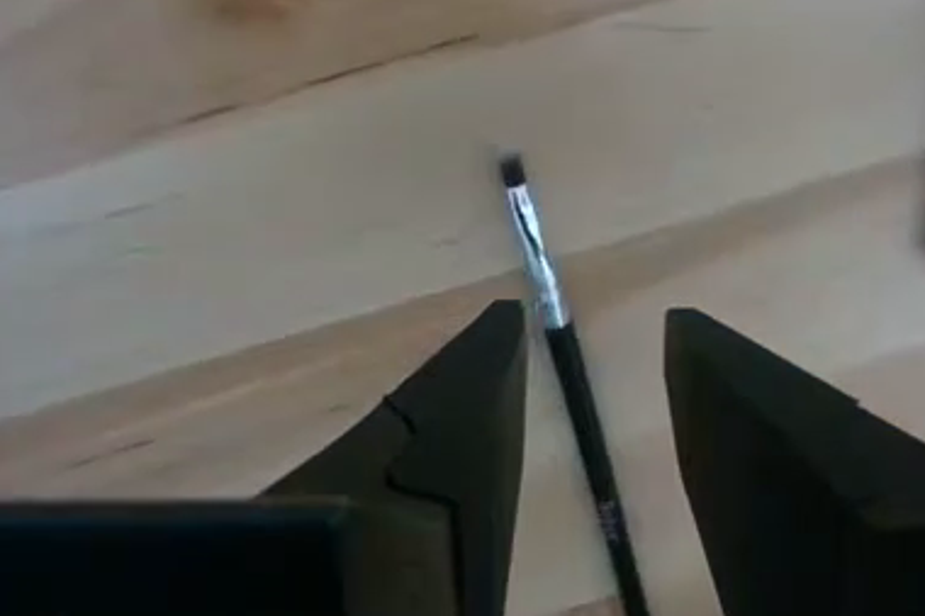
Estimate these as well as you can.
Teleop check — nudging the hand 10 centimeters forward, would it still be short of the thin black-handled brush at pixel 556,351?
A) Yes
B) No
B
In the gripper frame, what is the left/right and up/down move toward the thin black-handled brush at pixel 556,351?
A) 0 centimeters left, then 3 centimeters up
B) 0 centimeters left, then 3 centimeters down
B
